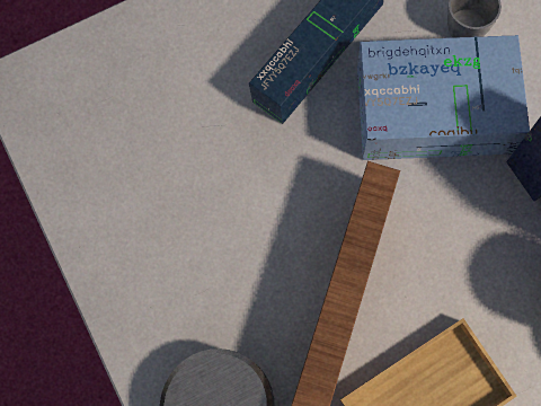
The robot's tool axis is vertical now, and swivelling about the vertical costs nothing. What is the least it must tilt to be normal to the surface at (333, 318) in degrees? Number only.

0

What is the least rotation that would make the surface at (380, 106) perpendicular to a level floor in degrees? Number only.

90

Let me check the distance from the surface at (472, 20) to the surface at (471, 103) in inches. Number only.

4

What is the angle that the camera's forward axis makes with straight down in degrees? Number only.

15

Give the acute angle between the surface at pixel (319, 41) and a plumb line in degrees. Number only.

90

